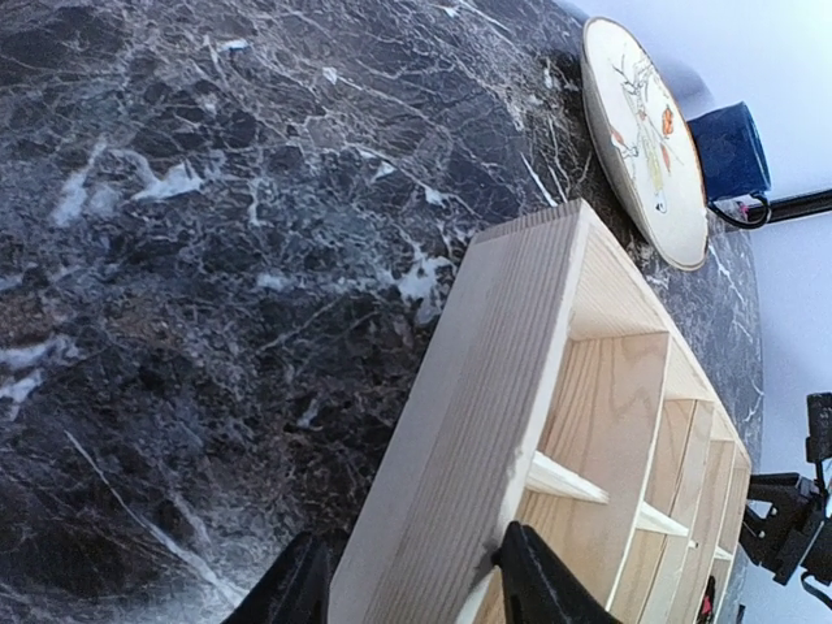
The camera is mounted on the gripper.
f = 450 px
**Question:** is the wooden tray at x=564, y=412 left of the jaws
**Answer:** No

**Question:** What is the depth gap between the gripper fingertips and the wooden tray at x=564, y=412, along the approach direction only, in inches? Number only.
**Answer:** 2.7

